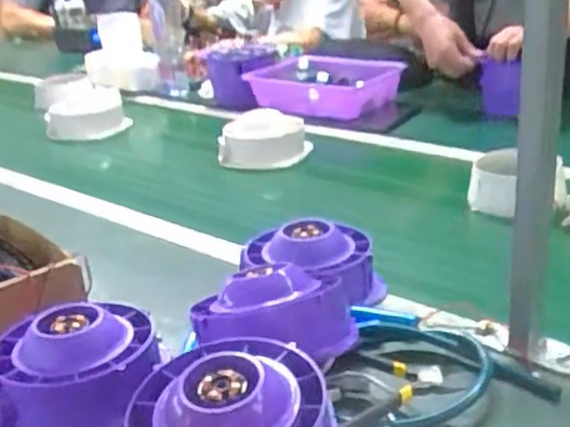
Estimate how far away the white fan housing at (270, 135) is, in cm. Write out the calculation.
Endpoints: (217, 144), (311, 144)
True span ~ 16.2 cm
Span in the image = 311 - 217 = 94 px
Focal length ~ 720 px
Distance from the camera = focal length * true span / span in the image = 720 * 16.2 / 94 = 124.1 cm
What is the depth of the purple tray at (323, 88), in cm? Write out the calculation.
Endpoints: (242, 76), (398, 88)
True span ~ 32.8 cm
Span in the image = sqrt((398 - 242)**2 + (88 - 76)**2) = 156 px
Distance from the camera = focal length * true span / span in the image = 720 * 32.8 / 156 = 151.4 cm
